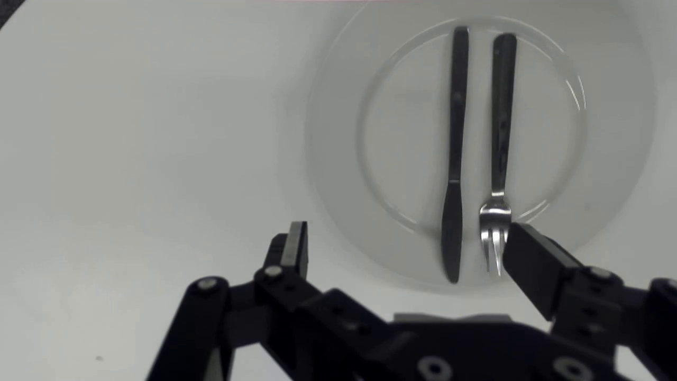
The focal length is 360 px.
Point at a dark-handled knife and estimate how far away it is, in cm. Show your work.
Location: (456, 154)
Edges: (449, 281), (458, 26)
Size in pixels = sqrt((458 - 449)^2 + (281 - 26)^2) = 255 px
Real size ≈ 21.4 cm
Depth = focal length * real size / size in pixels = 360 * 21.4 / 255 = 30.2 cm
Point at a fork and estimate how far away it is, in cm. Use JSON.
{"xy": [499, 126], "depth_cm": 28.9}
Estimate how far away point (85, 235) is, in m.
0.36
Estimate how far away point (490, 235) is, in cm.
31.7
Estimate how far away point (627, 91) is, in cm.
28.2
